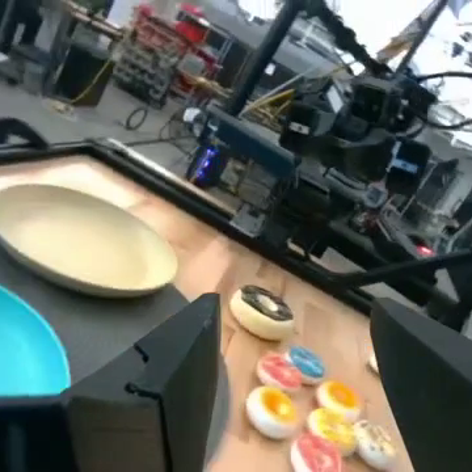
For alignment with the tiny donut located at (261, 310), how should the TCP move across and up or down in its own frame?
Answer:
14 millimetres left, then 185 millimetres down
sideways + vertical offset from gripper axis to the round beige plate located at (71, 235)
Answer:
218 millimetres left, then 96 millimetres down
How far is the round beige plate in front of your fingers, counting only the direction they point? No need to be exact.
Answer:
roughly 333 millimetres
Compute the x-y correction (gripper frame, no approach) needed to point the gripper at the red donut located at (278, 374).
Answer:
3 millimetres right, then 208 millimetres down
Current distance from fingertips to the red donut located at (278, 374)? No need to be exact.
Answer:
roughly 322 millimetres
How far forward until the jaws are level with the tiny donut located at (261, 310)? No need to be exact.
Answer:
roughly 332 millimetres
